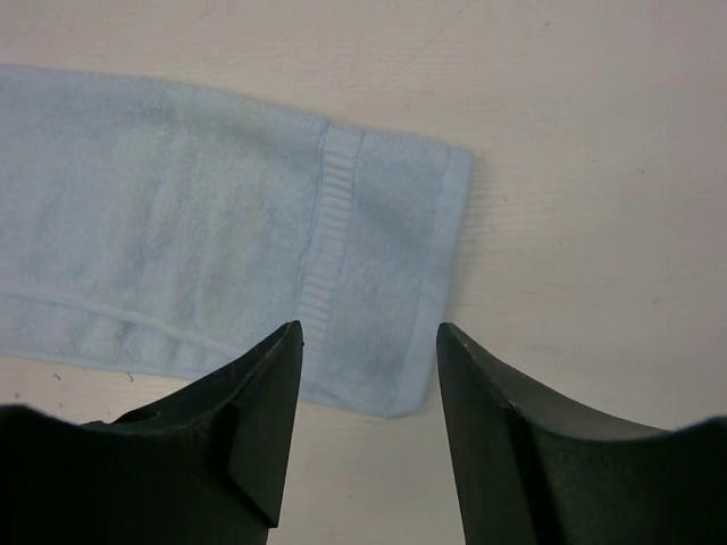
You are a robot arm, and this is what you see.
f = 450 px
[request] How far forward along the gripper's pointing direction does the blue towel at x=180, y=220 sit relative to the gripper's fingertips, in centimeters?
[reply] Only counting the approach direction, the blue towel at x=180, y=220 is forward of the fingertip plane by 11.9 centimeters.
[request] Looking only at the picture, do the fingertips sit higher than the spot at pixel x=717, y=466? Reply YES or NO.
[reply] YES.
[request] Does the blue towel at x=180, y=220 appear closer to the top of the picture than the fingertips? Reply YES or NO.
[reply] YES.
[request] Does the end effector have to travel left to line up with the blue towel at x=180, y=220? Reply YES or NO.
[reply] YES
